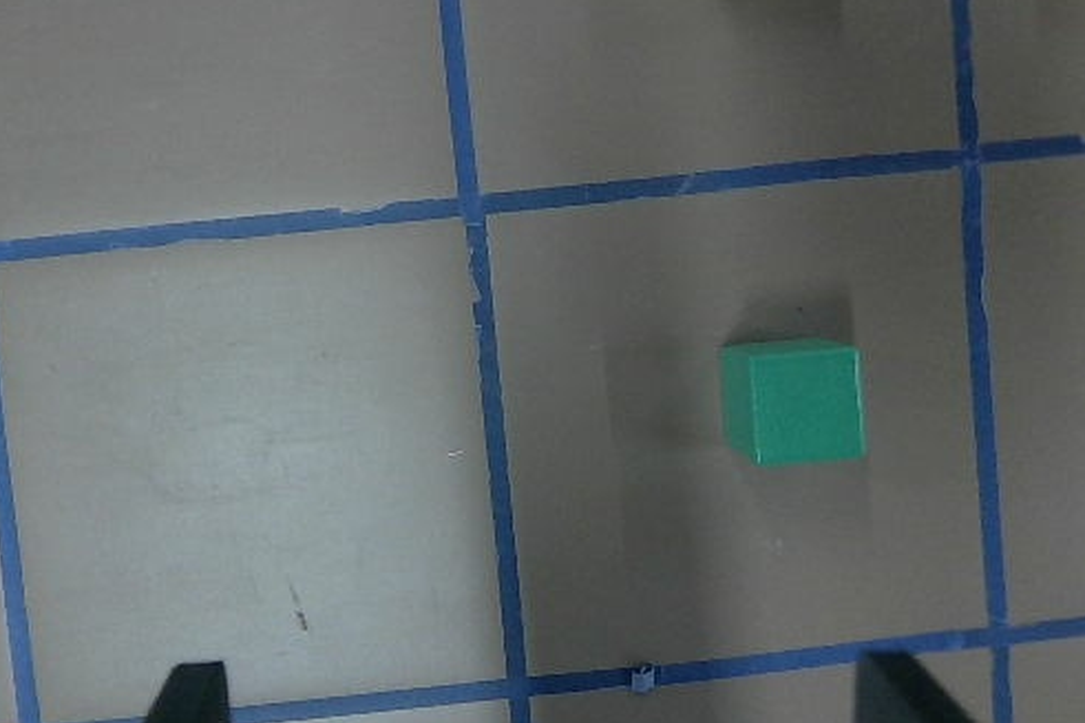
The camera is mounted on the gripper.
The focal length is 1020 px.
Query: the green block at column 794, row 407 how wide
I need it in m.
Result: Around 0.059 m, I'd say.
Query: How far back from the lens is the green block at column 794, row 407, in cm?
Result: I'd estimate 44.7 cm.
